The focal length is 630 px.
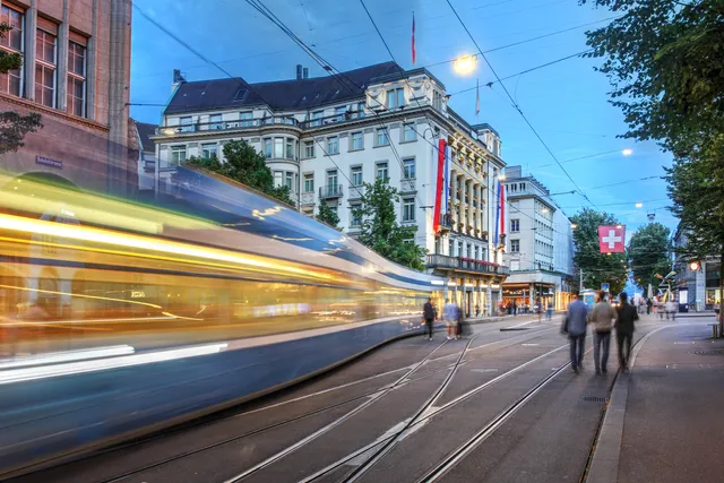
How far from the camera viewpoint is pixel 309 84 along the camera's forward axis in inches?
2552

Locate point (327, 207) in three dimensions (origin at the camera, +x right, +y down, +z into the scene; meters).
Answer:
(-2.65, -2.61, 48.41)

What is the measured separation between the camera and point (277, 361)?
9.91 metres

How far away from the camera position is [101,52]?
799 inches

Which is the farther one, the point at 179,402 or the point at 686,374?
the point at 686,374

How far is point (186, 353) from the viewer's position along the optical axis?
724cm

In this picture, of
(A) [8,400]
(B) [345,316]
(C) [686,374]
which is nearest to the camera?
(A) [8,400]

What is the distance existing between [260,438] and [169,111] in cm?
6149

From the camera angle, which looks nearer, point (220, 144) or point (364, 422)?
point (364, 422)

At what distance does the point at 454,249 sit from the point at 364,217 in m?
9.48

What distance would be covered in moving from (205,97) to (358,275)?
173 feet

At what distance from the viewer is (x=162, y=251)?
273 inches

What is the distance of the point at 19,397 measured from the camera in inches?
200

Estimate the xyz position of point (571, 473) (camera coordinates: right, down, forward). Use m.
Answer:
(1.91, 2.11, 5.73)

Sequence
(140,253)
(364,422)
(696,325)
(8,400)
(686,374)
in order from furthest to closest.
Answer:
(696,325), (686,374), (364,422), (140,253), (8,400)

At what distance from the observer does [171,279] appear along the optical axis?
7.04 metres

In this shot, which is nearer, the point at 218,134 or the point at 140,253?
the point at 140,253

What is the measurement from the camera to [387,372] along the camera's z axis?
13.8 m

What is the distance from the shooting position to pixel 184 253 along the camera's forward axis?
7.36 m

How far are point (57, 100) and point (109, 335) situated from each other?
15702 mm

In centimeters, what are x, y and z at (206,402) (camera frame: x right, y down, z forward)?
(-194, 200, 785)

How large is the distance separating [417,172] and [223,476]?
4924cm

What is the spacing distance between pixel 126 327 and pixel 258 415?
2850 mm
